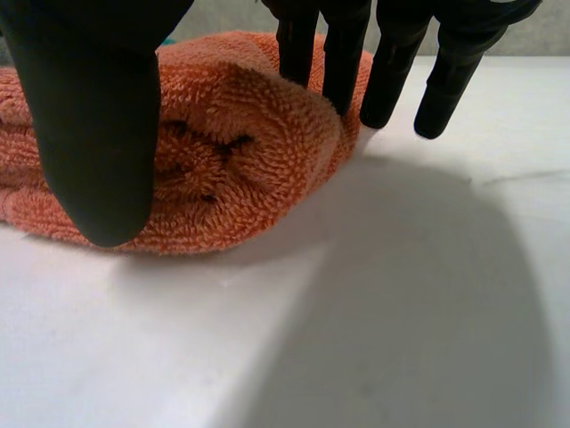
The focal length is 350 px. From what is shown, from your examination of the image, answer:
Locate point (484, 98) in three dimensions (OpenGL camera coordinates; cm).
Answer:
(16.4, 9.1, -28.1)

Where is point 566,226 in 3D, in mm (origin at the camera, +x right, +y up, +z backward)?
(106, -6, -129)

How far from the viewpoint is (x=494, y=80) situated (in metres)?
0.34

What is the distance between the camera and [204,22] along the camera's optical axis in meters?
0.76

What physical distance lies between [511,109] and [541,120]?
0.03 meters

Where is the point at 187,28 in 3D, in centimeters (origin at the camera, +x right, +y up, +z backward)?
(-21.3, 41.0, -78.6)

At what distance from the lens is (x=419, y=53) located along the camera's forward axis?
590 mm

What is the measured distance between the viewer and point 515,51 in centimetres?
53.0

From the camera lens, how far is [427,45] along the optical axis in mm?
582

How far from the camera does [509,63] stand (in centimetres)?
45.4

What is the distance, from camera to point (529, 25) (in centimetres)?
51.2

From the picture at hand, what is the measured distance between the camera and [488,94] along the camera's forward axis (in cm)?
29.4

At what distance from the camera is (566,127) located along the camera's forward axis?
0.21m
